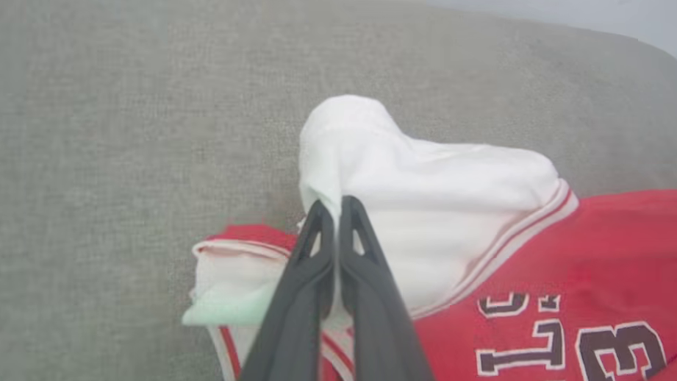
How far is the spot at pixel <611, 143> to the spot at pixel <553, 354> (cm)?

23.3 cm

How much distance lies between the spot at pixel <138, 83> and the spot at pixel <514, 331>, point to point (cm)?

28.6 cm

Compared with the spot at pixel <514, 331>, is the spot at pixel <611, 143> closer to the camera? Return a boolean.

False

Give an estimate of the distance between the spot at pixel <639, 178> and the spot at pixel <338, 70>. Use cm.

30.0 cm

